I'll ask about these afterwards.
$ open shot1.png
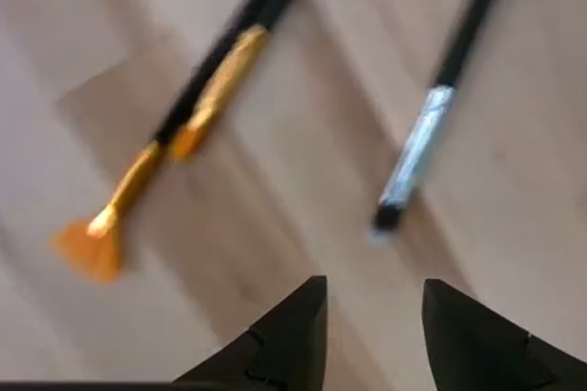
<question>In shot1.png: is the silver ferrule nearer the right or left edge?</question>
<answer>right</answer>
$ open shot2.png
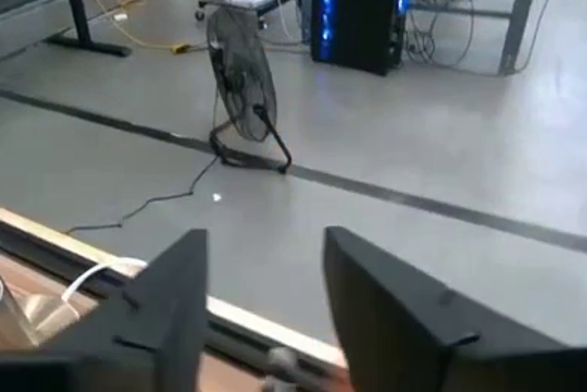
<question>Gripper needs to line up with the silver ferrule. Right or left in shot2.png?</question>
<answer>left</answer>
